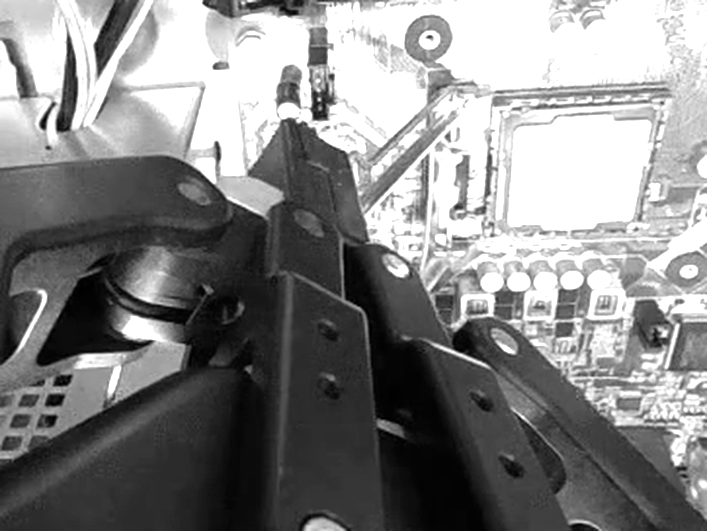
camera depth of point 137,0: 17.3 cm
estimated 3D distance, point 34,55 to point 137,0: 4.6 cm
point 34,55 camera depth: 20.0 cm
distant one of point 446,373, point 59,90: point 59,90
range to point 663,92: 20.0 cm
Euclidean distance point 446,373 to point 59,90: 15.4 cm
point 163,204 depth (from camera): 10.5 cm
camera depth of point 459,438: 9.1 cm
